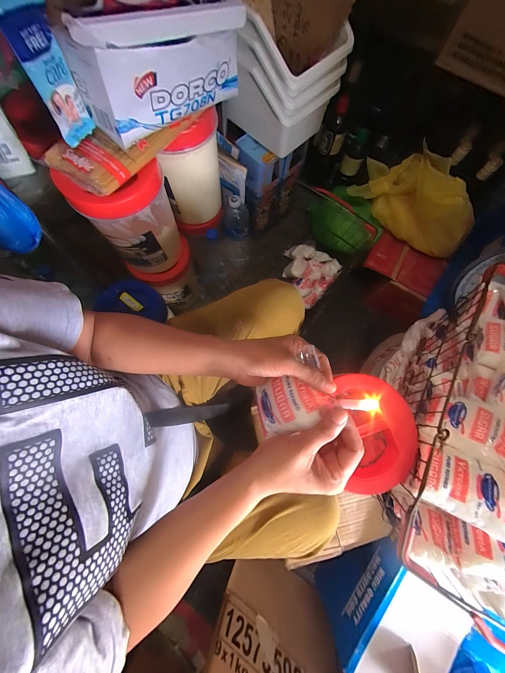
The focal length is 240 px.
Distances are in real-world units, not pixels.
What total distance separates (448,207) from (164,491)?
809 millimetres

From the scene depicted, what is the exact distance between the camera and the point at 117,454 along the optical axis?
246 millimetres

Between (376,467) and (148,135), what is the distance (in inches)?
23.22

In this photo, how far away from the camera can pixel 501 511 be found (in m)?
0.274

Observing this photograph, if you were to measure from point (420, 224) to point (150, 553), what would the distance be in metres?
0.823

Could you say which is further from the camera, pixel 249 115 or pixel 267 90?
pixel 249 115

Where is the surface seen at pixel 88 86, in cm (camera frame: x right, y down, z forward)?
(-20.9, -31.7, 29.8)

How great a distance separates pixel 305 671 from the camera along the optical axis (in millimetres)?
478

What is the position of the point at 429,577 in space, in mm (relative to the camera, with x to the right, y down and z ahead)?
(196, 267, 261)

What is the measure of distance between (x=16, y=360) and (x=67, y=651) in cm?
21.8

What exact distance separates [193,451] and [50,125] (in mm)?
687

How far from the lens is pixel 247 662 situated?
1.462 feet

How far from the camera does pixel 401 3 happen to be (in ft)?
1.567

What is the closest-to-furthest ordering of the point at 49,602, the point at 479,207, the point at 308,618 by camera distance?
the point at 49,602
the point at 308,618
the point at 479,207

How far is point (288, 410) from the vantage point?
24.3 cm

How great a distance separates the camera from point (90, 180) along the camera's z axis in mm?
355

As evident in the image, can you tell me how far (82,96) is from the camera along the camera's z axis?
1.023ft

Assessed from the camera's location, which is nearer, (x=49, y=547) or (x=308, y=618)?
(x=49, y=547)

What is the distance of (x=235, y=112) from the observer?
1.959 feet

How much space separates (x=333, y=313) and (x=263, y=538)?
67.1 centimetres

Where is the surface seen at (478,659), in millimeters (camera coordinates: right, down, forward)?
(423, 604, 440)

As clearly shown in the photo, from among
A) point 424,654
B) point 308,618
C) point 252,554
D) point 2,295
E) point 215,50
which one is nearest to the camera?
point 2,295

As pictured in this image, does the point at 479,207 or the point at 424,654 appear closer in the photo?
the point at 424,654
